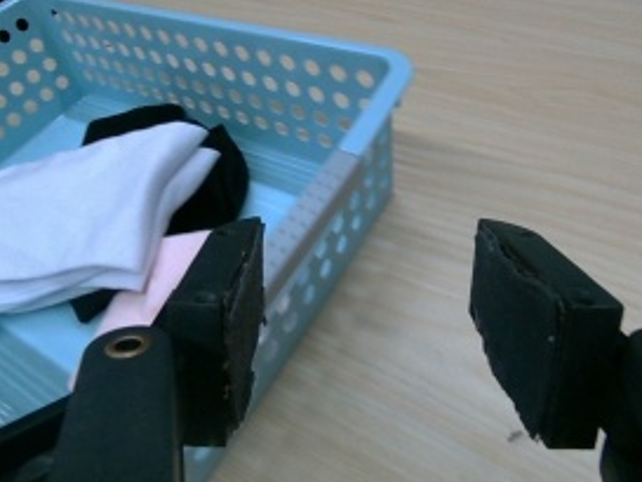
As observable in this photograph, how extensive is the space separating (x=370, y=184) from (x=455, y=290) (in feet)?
0.21

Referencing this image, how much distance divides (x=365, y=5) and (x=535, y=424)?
0.41 meters

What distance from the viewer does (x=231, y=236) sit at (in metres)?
0.09

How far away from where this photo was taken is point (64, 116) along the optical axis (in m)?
0.38

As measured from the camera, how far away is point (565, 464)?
19.2cm

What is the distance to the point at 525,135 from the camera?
29.7 centimetres

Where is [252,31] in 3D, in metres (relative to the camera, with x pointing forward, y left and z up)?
(0.256, 0.034, 0.106)

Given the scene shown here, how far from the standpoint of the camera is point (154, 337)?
7.0 cm

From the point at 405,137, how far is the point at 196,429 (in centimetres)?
26.3

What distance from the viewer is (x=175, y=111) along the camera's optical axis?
0.33 meters

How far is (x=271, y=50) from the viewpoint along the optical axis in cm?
25.7

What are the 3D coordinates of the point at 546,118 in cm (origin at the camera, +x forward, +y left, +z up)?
(30.2, -13.5, 7.3)

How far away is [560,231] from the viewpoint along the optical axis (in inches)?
9.97

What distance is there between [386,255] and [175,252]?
104mm

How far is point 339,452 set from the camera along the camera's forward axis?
207mm

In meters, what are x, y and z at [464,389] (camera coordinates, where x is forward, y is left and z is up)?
(0.215, -0.060, -0.062)

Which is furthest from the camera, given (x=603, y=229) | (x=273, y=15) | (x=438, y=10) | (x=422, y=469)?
(x=273, y=15)

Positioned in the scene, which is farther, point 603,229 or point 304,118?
point 304,118

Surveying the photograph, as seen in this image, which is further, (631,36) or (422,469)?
(631,36)

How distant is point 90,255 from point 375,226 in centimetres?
14.3

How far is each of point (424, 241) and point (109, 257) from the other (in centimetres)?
15.5

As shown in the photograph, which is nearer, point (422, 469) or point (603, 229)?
point (422, 469)

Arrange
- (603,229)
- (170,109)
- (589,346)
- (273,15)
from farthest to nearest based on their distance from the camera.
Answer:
1. (273,15)
2. (170,109)
3. (603,229)
4. (589,346)
